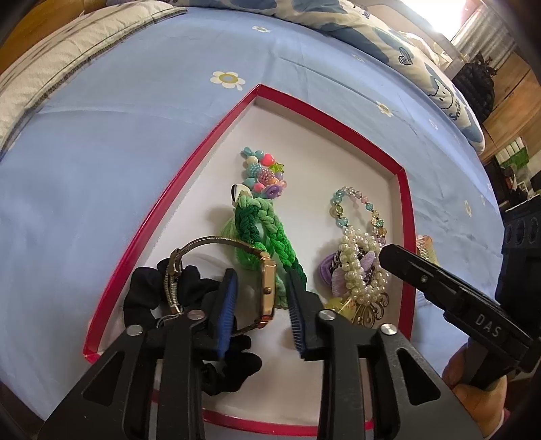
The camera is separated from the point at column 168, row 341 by 2.4 in.
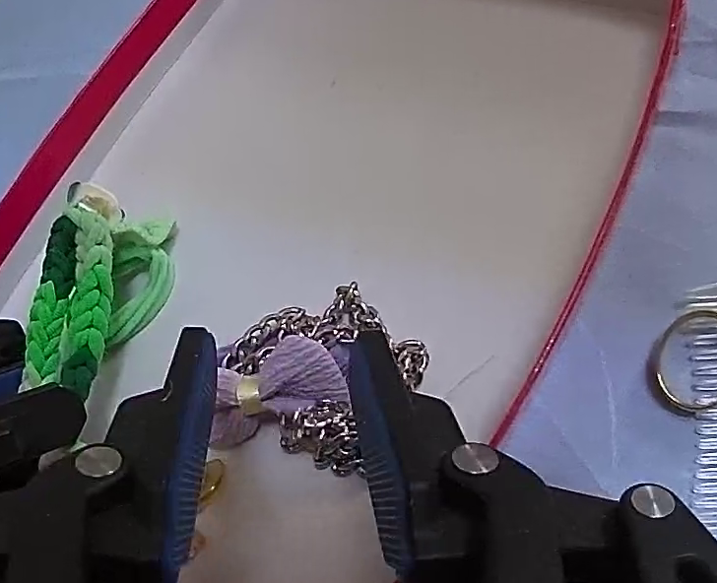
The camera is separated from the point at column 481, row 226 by 6.5 in.
